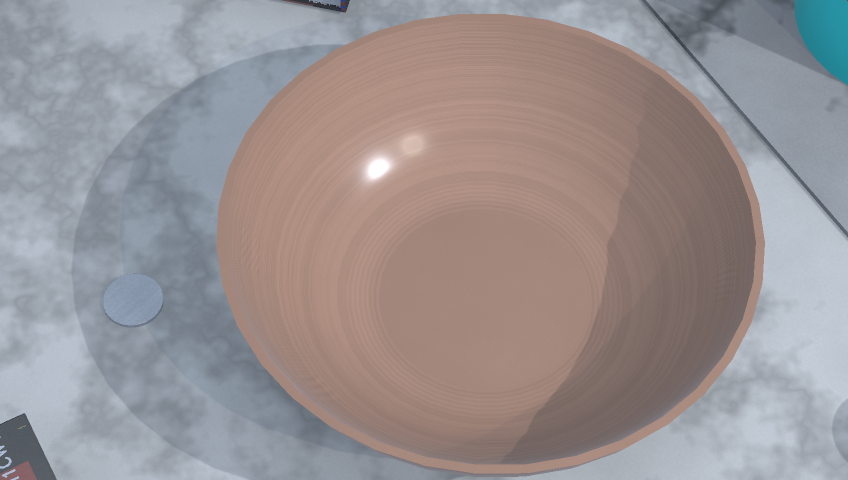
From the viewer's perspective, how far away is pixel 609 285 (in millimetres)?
617

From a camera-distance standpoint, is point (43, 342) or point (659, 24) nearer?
point (43, 342)

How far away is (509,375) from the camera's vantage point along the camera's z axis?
0.597 m

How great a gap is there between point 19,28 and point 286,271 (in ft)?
0.554

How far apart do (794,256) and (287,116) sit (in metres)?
0.192

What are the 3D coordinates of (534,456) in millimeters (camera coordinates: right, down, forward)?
(36, 70, 557)

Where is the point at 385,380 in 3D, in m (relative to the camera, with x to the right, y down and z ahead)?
(-0.013, 0.048, 0.594)

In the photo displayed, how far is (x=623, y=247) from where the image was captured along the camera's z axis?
0.622m

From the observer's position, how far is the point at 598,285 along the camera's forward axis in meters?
0.617

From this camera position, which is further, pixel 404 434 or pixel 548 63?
pixel 548 63

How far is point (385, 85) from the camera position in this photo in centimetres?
62.8

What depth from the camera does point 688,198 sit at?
60.9 centimetres

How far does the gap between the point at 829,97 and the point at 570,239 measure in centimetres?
12.4

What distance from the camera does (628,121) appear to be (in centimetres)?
62.4

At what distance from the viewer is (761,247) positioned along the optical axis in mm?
571

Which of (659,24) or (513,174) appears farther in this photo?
(659,24)

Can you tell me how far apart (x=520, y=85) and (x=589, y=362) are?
0.108 metres
